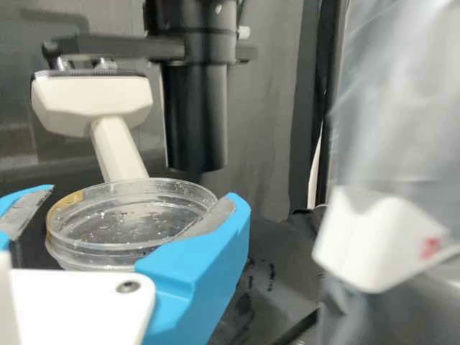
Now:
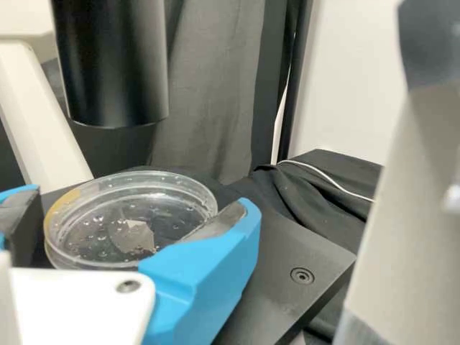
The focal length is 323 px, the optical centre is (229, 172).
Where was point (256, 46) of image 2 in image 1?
[288, 104]
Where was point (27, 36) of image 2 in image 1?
[122, 113]
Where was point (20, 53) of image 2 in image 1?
[117, 123]
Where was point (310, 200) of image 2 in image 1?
hidden
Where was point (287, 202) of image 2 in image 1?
hidden
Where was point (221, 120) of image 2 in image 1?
[259, 168]
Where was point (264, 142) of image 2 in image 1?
[299, 188]
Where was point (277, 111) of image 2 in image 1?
[310, 159]
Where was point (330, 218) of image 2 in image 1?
hidden
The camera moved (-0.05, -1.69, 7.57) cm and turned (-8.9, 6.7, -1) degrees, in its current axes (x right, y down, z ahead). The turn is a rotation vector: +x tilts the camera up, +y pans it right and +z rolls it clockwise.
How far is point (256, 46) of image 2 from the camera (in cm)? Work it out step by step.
In image 1: (288, 104)
Lens distortion: small
Without the rotation = (288, 104) rotated by (8.9, -6.7, 1) degrees = (253, 52)
Disparity in y = 52 - 46 = 6 px, too small to triangulate
Depth: about 71.7 cm
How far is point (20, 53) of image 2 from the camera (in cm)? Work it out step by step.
In image 1: (117, 123)
Lens distortion: small
Without the rotation = (117, 123) rotated by (8.9, -6.7, 1) degrees = (69, 63)
Disparity in x = 69 - 20 = 49 px
Pixels from centre = 69 - 229 = -160 px
Depth = (focal length * move right - pixels from centre * move ahead) / disparity = (323 * (-0.05) - (-160) * 7.57) / 49 = (-16.15 - (-1211.2)) / 49 = 1195.05 / 49 = 24.4 cm
